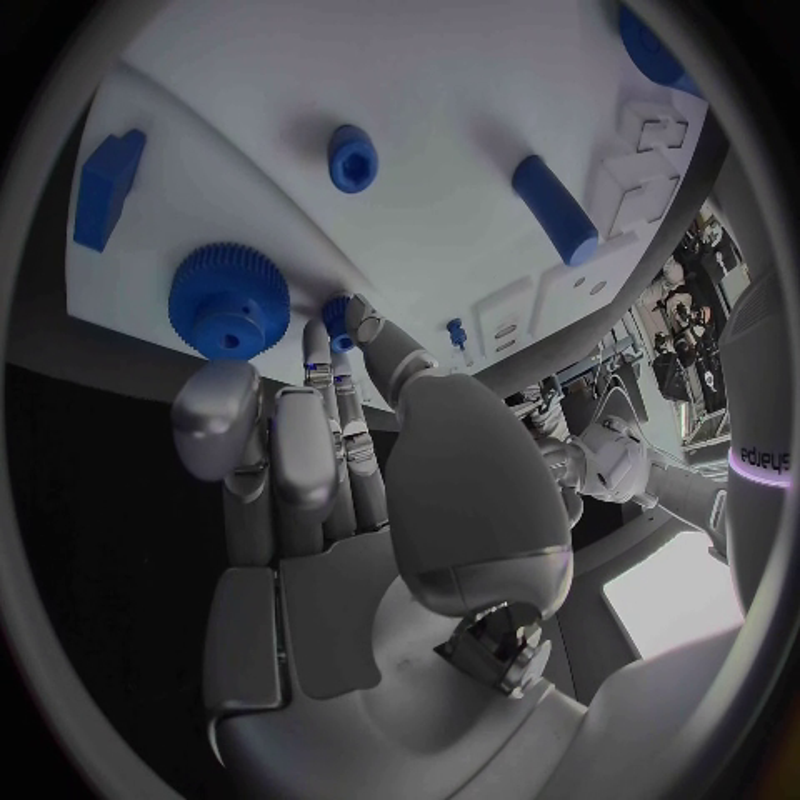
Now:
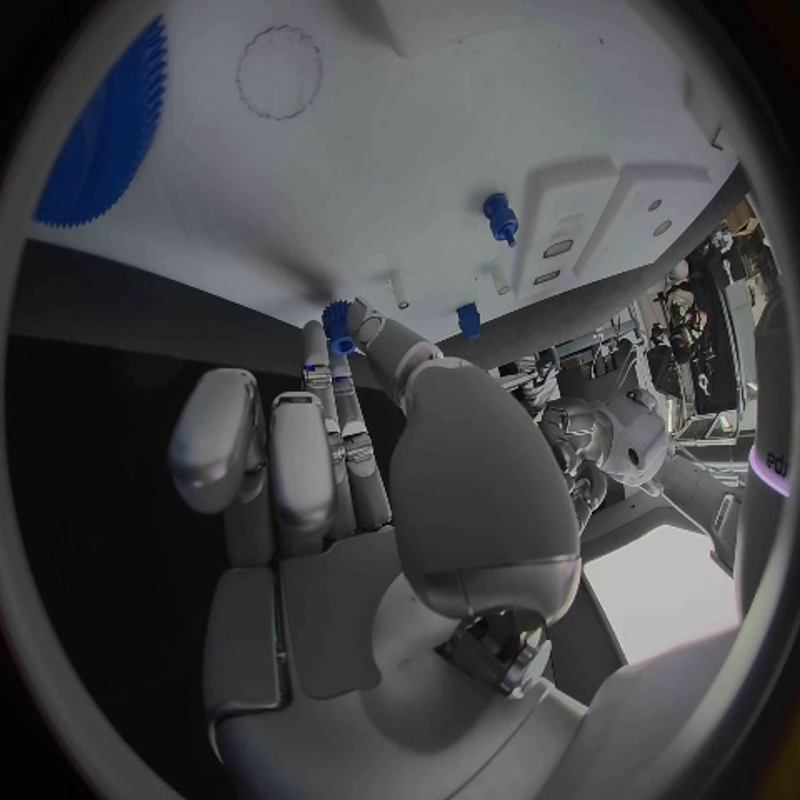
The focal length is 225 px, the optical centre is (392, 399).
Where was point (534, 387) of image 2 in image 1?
[540, 414]
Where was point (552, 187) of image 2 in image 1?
[486, 309]
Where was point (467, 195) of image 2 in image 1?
[435, 325]
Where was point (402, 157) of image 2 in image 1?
[396, 322]
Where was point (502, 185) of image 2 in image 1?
[455, 315]
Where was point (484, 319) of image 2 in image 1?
[467, 376]
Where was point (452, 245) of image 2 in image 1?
[431, 346]
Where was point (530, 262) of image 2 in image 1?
[487, 343]
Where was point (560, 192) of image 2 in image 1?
[493, 309]
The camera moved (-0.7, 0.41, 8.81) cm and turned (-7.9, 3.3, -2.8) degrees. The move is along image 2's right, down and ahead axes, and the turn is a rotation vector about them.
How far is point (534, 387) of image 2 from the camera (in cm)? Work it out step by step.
Same point in image 1: (540, 414)
Lens distortion: too large to triangulate
Depth ≈ 142.6 cm
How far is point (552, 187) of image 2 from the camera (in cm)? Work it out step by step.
Same point in image 1: (486, 309)
Lens distortion: too large to triangulate
Depth ≈ 7.2 cm
